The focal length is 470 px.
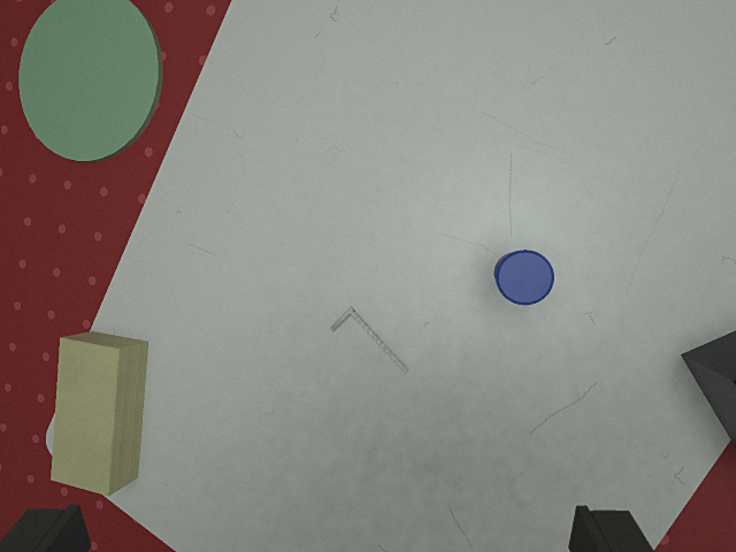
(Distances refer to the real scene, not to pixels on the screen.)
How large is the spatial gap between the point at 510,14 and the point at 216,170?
0.174 m

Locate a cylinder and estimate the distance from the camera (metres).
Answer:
(523, 276), 0.174 metres

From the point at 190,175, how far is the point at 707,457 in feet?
0.985

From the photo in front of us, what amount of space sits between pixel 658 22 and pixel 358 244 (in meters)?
0.172

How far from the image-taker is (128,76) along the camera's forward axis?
28.0cm

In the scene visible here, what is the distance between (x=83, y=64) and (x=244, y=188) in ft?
0.436

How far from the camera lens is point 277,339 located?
10.39 inches

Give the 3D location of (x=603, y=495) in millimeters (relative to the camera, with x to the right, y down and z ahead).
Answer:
(113, 105, 225)

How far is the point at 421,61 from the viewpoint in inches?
9.39

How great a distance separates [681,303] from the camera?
0.701 ft

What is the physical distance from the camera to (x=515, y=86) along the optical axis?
22.8 centimetres

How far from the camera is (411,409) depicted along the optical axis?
9.70 inches

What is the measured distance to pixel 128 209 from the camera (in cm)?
28.8

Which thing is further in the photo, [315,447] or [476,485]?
[315,447]

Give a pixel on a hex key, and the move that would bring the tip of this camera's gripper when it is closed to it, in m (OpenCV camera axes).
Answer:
(370, 334), offset (0.010, -0.021, 0.150)

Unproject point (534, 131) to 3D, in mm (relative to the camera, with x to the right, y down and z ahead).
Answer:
(80, -70, 226)

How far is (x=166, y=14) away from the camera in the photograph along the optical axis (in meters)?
0.276

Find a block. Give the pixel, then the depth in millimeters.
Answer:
(99,411), 266 millimeters

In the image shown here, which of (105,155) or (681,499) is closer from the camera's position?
(681,499)

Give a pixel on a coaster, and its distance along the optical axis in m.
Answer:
(90, 77), 0.286 m
